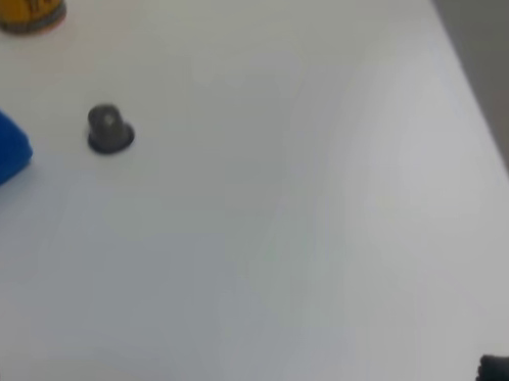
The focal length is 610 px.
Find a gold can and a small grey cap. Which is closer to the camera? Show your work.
Gold can: at (16, 15), depth ≈ 52.3 cm
Small grey cap: at (112, 135), depth ≈ 45.1 cm
Depths: 45.1 < 52.3
Answer: small grey cap
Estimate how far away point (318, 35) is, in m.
0.522
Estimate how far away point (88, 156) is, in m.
0.458
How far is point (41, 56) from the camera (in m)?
0.527
